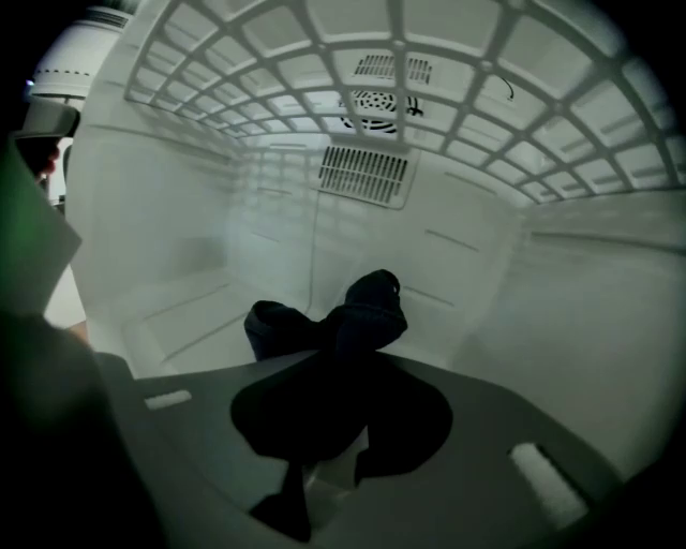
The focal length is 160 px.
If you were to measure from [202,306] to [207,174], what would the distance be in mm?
160

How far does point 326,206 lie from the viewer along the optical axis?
16.7 centimetres

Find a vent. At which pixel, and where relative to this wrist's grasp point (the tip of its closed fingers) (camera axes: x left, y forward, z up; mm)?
(364, 172), offset (-27, 43, 155)

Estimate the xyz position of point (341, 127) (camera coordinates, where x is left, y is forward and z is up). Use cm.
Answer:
(0.4, 13.1, 14.7)

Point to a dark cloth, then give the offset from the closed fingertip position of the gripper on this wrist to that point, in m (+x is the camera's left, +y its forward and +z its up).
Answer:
(360,311), offset (-0.016, -0.010, 0.029)

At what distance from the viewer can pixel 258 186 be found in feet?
0.60

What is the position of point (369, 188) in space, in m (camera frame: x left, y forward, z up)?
(-0.024, 0.151, 0.084)

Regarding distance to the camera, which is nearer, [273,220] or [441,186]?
[441,186]

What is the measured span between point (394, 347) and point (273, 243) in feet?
0.63

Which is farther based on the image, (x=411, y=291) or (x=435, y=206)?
(x=411, y=291)

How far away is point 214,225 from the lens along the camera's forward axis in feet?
0.60

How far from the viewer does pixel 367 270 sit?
0.548 feet

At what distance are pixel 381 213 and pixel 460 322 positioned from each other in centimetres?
13.9

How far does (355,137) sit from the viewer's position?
0.14 m

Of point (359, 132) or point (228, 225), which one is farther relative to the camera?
point (228, 225)

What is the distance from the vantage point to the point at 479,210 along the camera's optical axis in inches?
4.78

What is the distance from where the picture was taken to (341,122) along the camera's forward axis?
13.1cm

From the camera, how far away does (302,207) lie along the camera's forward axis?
0.572 feet

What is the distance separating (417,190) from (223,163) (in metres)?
0.24
